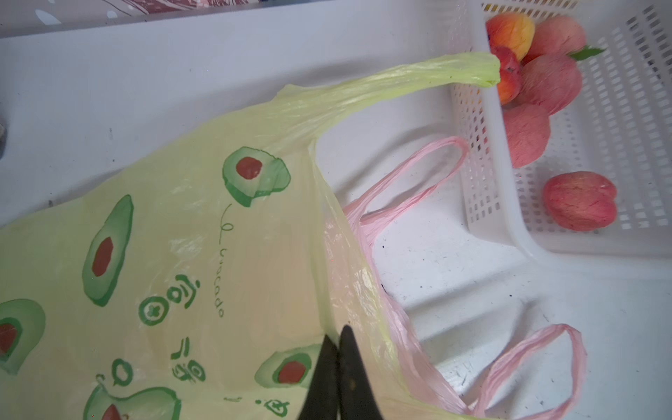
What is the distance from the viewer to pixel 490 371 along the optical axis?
249mm

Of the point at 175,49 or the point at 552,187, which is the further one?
the point at 175,49

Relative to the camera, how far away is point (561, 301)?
27.6cm

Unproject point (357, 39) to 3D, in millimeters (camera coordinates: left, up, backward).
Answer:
(-34, 227, -345)

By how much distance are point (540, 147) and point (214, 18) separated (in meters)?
0.443

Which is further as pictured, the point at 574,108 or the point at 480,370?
the point at 574,108

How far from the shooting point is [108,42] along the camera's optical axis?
30.2 cm

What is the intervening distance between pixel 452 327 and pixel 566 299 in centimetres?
14.9

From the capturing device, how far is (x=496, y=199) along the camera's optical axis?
0.216m

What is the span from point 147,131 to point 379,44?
1.064ft

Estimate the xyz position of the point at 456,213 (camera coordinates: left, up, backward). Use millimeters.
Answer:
(-149, -9, -290)

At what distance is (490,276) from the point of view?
27.5 centimetres

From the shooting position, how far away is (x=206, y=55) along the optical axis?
0.312 metres

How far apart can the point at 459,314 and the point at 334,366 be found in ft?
0.787

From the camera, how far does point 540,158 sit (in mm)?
318

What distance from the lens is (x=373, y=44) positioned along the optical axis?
0.345 metres

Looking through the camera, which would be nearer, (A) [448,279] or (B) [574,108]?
(A) [448,279]
